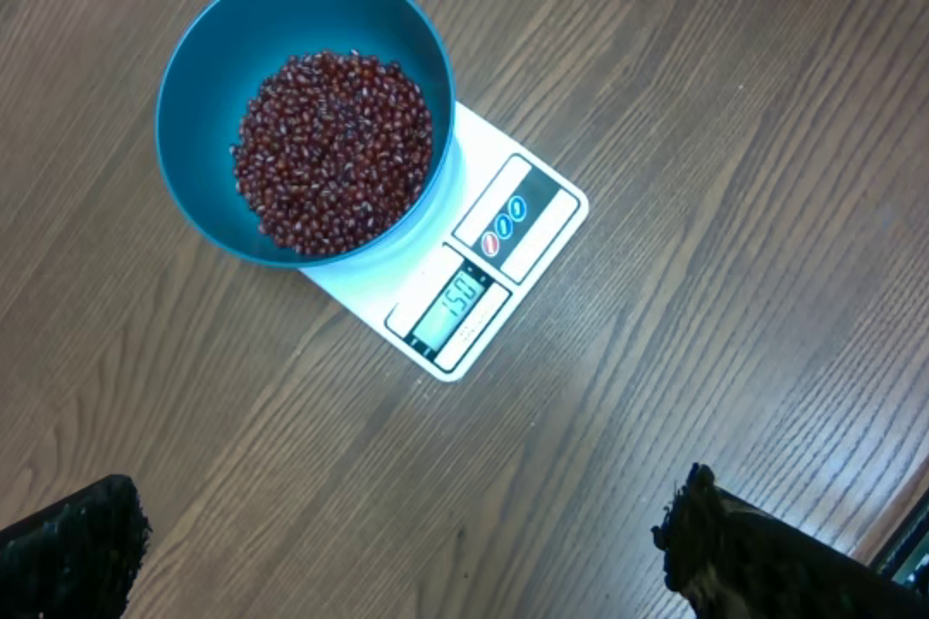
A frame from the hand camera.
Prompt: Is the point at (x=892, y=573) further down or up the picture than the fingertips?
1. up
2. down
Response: 2

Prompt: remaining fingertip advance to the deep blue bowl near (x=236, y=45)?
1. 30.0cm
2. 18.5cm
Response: 1

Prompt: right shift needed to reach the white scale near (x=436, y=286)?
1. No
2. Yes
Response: 2

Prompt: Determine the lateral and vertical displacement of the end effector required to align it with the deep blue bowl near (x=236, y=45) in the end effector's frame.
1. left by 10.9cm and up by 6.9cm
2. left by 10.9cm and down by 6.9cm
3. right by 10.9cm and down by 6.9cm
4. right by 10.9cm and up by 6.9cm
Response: 1

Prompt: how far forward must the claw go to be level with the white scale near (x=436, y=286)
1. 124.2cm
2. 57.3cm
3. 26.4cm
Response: 3

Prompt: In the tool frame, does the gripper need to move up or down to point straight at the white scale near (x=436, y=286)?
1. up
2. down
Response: 2

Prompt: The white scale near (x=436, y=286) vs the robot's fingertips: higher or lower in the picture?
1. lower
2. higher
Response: 2

